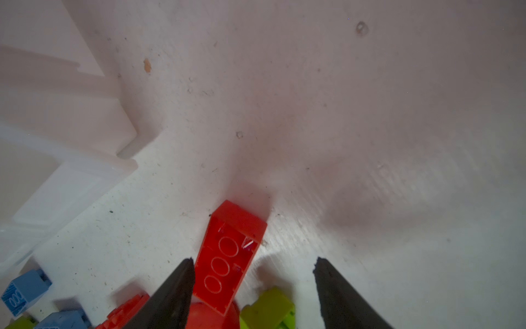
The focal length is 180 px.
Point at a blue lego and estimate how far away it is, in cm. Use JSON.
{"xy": [35, 288], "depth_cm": 22.3}
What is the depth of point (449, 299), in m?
0.099
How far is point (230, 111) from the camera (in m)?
0.112
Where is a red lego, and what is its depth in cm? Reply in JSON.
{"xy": [233, 239], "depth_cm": 11.0}
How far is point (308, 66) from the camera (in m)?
0.094
